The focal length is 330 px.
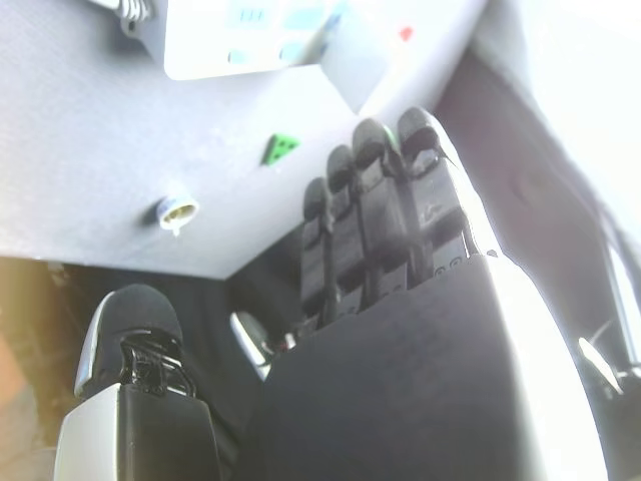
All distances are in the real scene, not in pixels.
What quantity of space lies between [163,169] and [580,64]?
0.565 m

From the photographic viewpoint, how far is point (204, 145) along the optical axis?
31.7 cm

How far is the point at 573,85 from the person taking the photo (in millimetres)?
493

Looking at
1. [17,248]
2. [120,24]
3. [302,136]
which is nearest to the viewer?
[120,24]

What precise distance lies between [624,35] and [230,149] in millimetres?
504

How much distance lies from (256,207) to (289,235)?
0.280m

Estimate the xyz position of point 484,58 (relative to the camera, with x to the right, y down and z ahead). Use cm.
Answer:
(24.6, -34.4, 57.1)

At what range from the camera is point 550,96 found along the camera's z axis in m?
0.534

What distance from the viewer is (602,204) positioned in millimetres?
598

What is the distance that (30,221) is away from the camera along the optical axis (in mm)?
248

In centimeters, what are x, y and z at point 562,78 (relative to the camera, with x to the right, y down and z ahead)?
(33.6, -27.2, 49.9)

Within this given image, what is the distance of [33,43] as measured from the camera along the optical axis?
158mm

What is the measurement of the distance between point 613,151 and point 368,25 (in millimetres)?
498

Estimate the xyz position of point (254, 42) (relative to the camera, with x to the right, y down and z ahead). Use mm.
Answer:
(-56, -137, 210)

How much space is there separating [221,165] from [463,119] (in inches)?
20.46

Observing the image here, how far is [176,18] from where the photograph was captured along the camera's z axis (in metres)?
0.164

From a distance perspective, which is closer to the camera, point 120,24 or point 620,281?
point 120,24

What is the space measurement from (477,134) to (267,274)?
553 millimetres

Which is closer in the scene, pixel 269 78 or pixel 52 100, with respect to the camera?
pixel 52 100

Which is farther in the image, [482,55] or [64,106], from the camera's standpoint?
[482,55]

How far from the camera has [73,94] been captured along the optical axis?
0.193 meters

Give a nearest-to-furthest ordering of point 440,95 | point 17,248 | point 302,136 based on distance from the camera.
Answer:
point 17,248
point 302,136
point 440,95

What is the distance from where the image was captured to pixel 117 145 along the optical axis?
24.7cm
